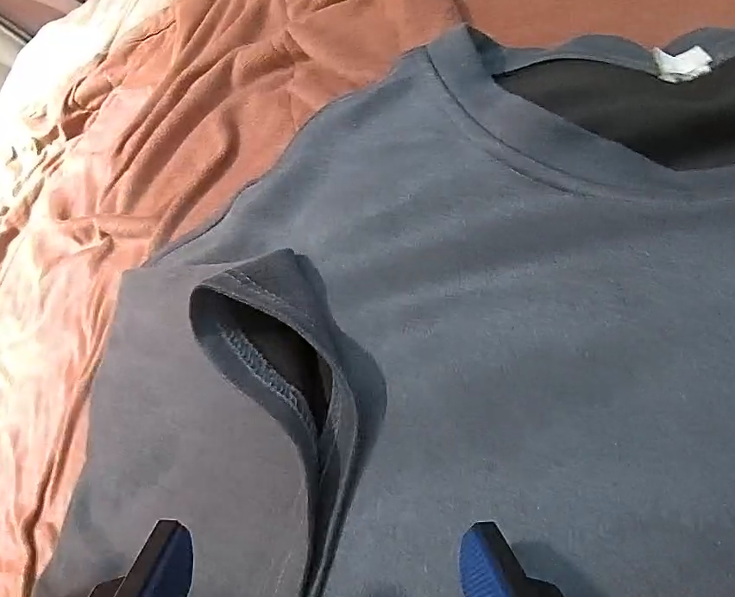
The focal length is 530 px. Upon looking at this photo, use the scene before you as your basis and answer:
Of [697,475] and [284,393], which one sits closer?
[697,475]

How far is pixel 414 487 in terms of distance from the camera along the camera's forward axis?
0.445ft

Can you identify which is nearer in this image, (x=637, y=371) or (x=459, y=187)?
(x=637, y=371)

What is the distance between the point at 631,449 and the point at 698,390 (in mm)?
22

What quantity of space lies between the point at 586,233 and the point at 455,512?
3.32 inches

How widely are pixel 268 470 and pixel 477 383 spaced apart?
66 mm

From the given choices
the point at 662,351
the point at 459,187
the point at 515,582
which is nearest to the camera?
the point at 515,582

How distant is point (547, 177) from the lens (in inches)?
6.29

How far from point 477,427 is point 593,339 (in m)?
0.038

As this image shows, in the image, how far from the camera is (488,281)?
0.155 metres

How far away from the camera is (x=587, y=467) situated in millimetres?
117

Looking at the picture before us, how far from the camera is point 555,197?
0.155m

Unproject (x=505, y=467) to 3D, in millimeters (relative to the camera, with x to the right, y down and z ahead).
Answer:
(35, 40, 127)

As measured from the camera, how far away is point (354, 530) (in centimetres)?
13.7

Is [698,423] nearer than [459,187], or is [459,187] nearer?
[698,423]

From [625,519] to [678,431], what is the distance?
2.4 cm

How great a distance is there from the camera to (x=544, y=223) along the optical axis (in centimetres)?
15.3

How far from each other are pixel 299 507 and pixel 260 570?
0.073 ft

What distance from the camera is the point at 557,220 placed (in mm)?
152

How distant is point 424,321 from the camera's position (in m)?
0.158

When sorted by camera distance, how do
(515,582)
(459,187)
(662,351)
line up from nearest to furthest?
(515,582) < (662,351) < (459,187)

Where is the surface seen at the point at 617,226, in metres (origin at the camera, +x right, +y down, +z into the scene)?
(0.070, -0.022, 0.143)

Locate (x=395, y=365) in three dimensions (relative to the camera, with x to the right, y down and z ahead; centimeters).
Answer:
(0.8, 1.9, 15.5)
